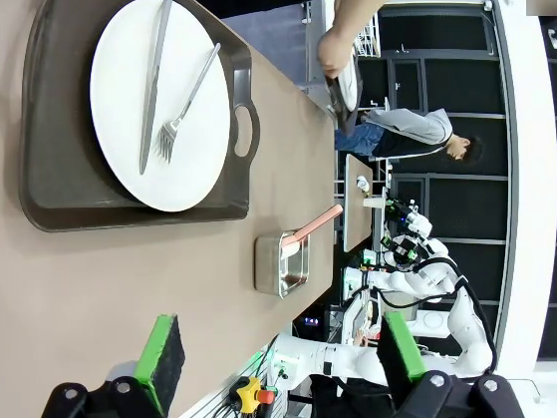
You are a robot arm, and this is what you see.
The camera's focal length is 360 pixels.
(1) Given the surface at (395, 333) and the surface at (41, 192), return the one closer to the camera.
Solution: The surface at (395, 333) is closer.
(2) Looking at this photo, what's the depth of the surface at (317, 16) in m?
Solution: 1.23m.
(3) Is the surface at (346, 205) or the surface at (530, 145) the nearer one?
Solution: It's the surface at (346, 205).
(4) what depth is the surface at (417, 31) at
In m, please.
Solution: Somewhere near 4.26m.
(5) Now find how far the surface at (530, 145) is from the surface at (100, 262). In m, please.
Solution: 4.81m
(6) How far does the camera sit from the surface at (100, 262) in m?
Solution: Roughly 0.33m.
